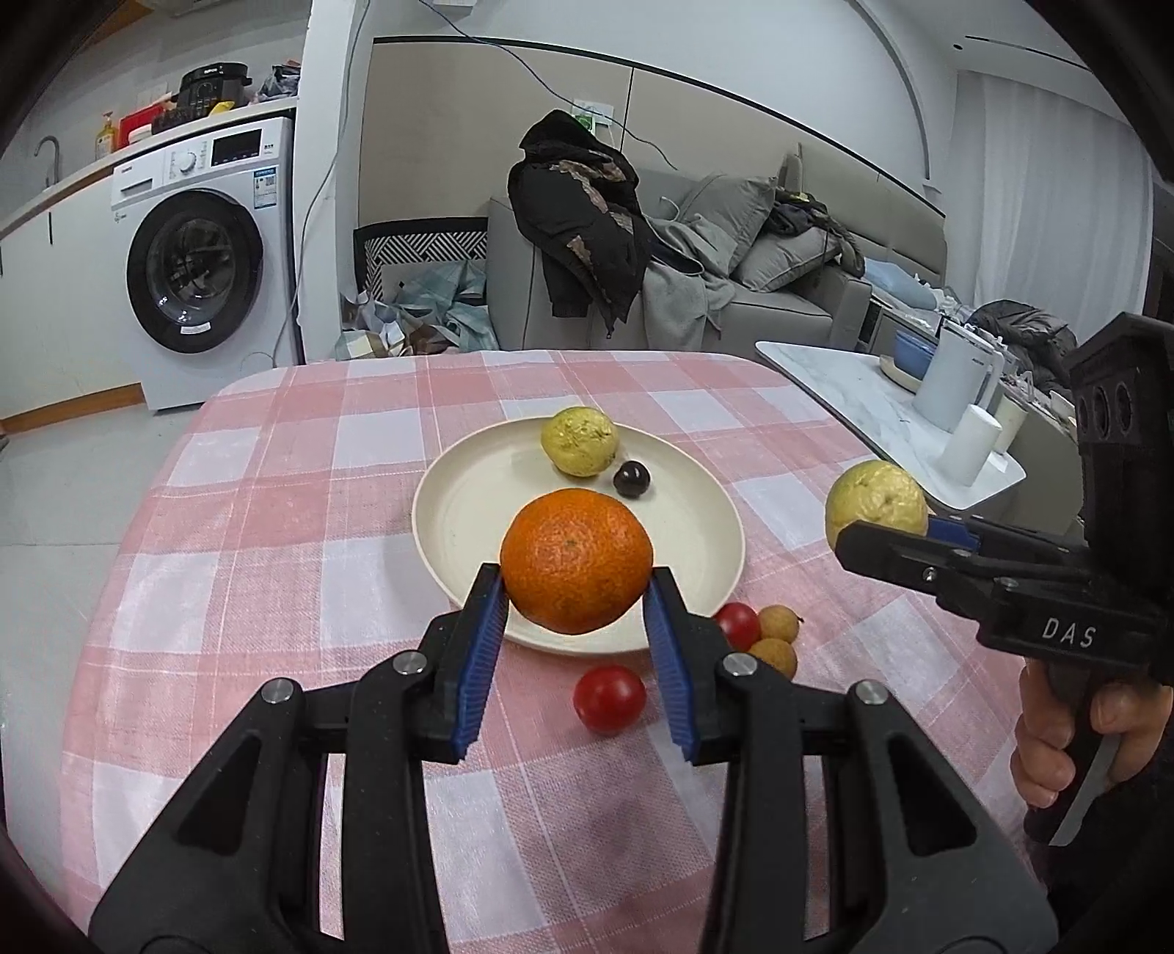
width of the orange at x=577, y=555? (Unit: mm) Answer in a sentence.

The width of the orange at x=577, y=555 is 40 millimeters.

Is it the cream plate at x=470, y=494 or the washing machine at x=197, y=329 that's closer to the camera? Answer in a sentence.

Out of the cream plate at x=470, y=494 and the washing machine at x=197, y=329, closest to the camera is the cream plate.

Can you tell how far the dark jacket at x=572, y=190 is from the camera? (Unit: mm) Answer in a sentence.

Measured from the camera, the dark jacket at x=572, y=190 is 1191 millimeters away.

